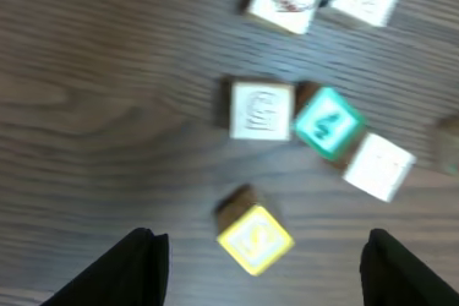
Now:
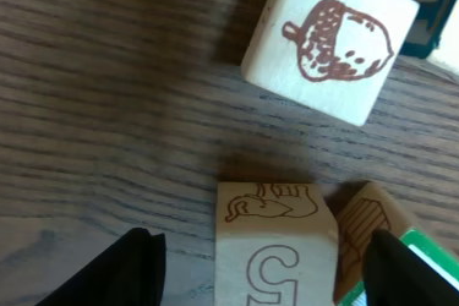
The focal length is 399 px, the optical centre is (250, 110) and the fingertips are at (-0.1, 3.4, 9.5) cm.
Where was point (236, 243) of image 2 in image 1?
[243, 89]
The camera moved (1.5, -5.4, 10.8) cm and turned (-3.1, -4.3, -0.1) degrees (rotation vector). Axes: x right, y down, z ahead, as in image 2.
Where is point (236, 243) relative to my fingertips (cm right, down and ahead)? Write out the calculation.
In image 1: (243, 89)
Lens distortion: small
Corrected for the turn = (243, 89) rotated by (3.1, 4.3, 0.1) degrees = (273, 67)
Parallax in y = 67 − 243 = -176 px
Pixels from centre = 67 − 110 = -43 px
Depth = (focal length × move down − pixels from centre × move ahead) ÷ parallax = (399 × (-5.4) − (-43) × 10.8) ÷ (-176) = (-2154.6 − (-464.4)) ÷ (-176) = -1690.2 ÷ (-176) = 9.6 cm
Right of the camera = (x − centre x) × depth ÷ focal length = (236 − 250) × 9.6 ÷ 399 = -0.3 cm
Down from the camera = (y − centre y) × depth ÷ focal length = (243 − 110) × 9.6 ÷ 399 = 3.2 cm
From the fingertips = (right, down, depth) − fingertips = (-0.3, 3.2, 9.6) − (-0.1, 3.4, 9.5) = (-0.2, -0.2, 0.1) cm
Between the fingers? yes
